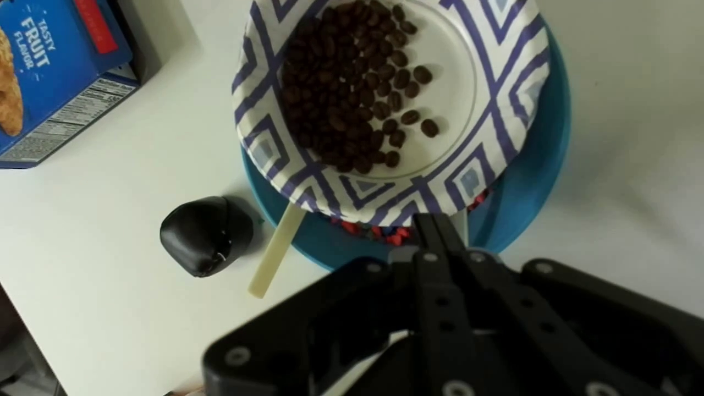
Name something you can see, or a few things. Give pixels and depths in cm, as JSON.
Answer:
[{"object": "paper bowl", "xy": [452, 90], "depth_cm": 21.5}]

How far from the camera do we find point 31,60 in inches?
12.01

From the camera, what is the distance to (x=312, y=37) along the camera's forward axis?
0.706 ft

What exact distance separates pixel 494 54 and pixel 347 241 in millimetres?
131

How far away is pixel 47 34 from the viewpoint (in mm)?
300

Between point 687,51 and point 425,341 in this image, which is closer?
point 425,341

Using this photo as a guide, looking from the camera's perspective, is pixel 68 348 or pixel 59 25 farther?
pixel 68 348

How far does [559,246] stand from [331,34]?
18.8 cm

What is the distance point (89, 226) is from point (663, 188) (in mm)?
431

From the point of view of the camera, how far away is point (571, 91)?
24.7cm

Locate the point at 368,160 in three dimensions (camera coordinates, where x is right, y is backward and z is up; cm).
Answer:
(0.8, -22.3, 2.1)

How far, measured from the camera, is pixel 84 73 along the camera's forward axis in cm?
29.4

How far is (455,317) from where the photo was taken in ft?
0.301

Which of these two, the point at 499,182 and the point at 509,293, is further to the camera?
the point at 499,182

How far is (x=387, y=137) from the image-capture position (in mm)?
222

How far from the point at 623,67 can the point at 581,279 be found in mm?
186

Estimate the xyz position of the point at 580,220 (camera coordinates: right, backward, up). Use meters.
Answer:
(0.140, -0.250, -0.013)

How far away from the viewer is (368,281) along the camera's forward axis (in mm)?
113
